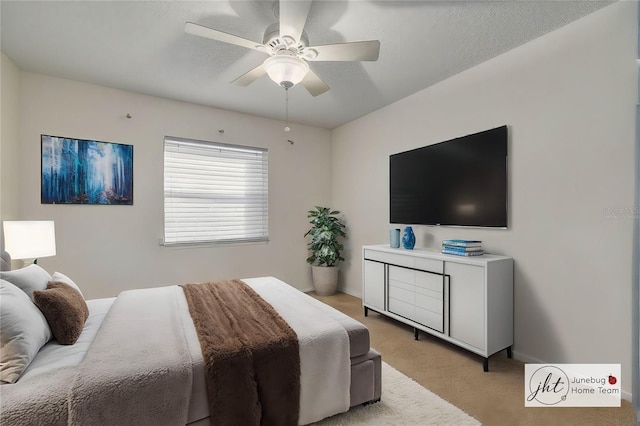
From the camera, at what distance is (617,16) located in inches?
76.9

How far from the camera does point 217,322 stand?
1.80 m

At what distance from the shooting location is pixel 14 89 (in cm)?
274

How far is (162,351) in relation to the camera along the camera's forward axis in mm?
1442

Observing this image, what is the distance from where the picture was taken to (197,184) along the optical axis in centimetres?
384

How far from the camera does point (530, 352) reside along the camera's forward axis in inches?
94.2

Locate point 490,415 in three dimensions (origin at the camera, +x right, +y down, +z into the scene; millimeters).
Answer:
(1051, 1248, 1791)

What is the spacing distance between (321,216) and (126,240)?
2.54m

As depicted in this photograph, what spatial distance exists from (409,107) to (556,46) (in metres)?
1.44

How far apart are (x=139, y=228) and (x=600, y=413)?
4.36 metres

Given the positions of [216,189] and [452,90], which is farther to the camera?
[216,189]

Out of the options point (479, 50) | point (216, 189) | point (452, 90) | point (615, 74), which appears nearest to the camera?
point (615, 74)

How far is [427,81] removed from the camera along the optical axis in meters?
3.09

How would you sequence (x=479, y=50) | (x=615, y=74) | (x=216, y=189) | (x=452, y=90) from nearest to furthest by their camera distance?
(x=615, y=74) → (x=479, y=50) → (x=452, y=90) → (x=216, y=189)

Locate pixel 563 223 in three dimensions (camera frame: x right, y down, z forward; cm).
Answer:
(186, 8, 222)

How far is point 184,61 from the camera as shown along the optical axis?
267 cm

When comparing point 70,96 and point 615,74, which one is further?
point 70,96

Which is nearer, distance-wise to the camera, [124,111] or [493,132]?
[493,132]

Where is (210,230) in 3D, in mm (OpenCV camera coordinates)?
(-1482, 237, 3934)

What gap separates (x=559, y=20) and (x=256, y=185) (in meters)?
3.58

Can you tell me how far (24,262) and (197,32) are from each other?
2.67m

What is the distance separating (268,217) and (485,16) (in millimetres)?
3325

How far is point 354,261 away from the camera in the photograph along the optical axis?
441cm
